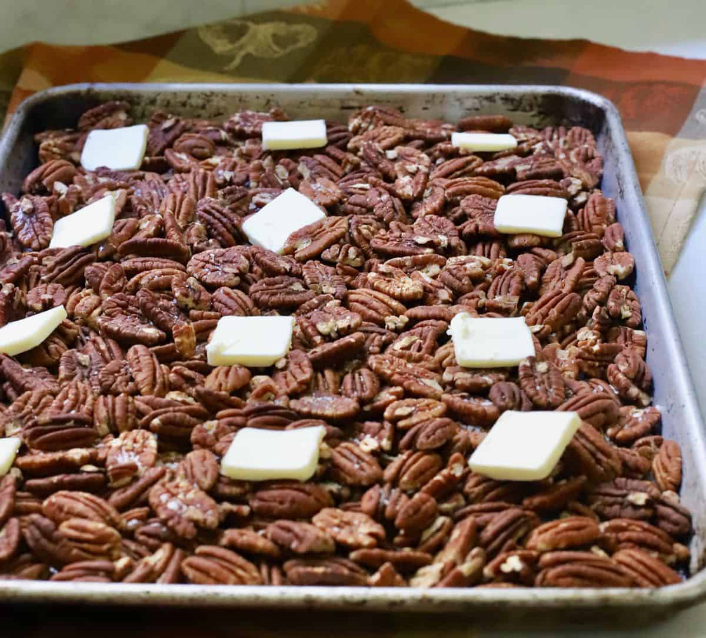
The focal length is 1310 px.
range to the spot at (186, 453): 19.1 inches.
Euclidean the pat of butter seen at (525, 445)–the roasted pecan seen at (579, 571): 2.0 inches.
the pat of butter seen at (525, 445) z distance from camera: 18.0 inches.
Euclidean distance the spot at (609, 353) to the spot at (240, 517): 6.4 inches.
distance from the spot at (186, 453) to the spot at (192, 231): 5.1 inches.
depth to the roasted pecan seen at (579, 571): 16.8 inches.
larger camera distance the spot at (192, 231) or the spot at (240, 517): The spot at (192, 231).
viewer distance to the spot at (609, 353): 20.2 inches.
